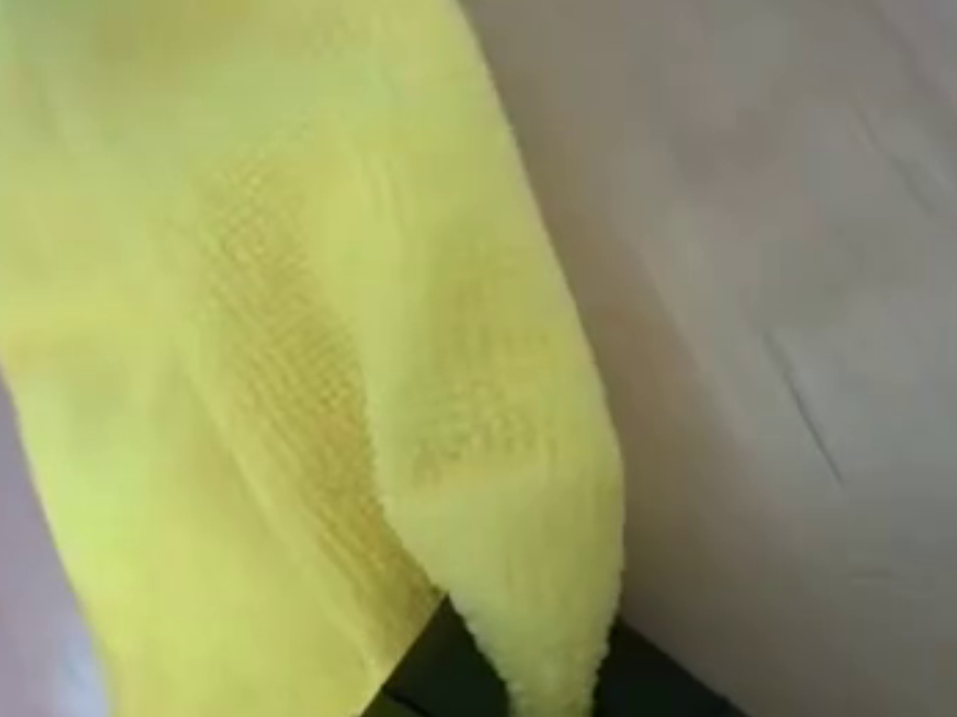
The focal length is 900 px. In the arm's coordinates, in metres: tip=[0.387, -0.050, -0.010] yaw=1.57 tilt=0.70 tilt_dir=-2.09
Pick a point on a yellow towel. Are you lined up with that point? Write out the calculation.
Yellow towel: at (208, 153)
Spot straight below the gripper: (539, 636)
Error right in the image ~ -0.049 m
Error up in the image ~ 0.066 m
Image right, in the arm's axes = (cos(yaw), sin(yaw)) = (cos(1.57), sin(1.57)) = (0.001, 1.000)
Image up, in the arm's axes = (-sin(yaw), cos(yaw)) = (-1.000, 0.001)
Move = error right * image right + error up * image up = -0.049 * (0.001, 1.000) + 0.066 * (-1.000, 0.001) = (-0.066, -0.049) m
New position = tip + move = (0.387, -0.050) + (-0.066, -0.049) = (0.321, -0.099) m
Distance to move = sqrt((-0.066)**2 + (-0.049)**2) = 0.082 m
Lined up (within 0.02 m)? 0.082 >= 0.02, so no
